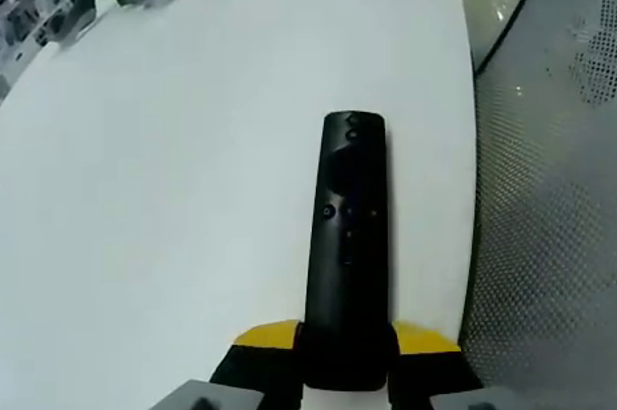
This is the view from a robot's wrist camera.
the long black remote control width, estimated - 1.4 in.
